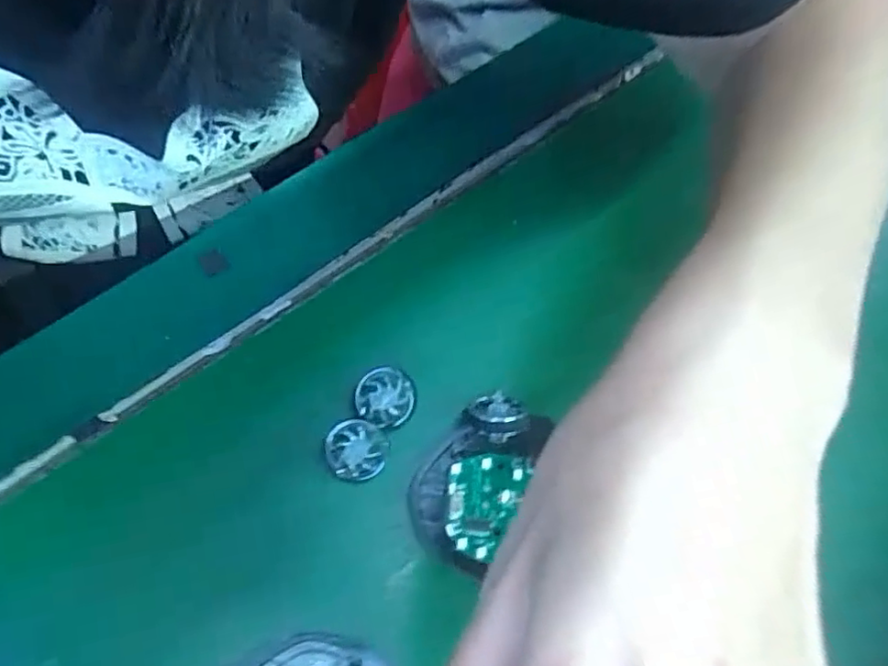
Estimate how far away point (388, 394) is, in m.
0.258
